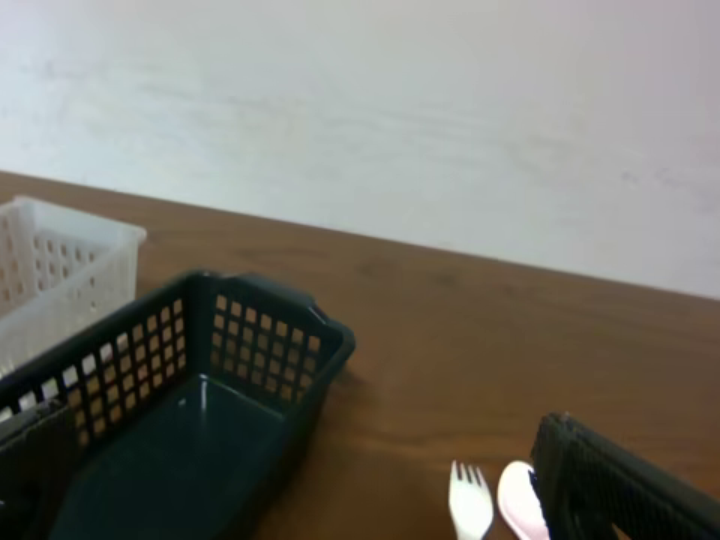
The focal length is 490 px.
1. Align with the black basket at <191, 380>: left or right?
Confirmed: left.
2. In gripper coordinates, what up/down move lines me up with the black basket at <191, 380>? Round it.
The up/down move of the end effector in its own frame that lines it up with the black basket at <191, 380> is 15 cm down.
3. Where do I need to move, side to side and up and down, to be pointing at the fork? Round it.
Needs 10 cm to the right and 18 cm down to point at the fork.
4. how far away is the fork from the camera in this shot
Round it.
I'd estimate 30 cm.
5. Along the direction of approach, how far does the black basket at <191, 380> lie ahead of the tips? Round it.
22 cm.
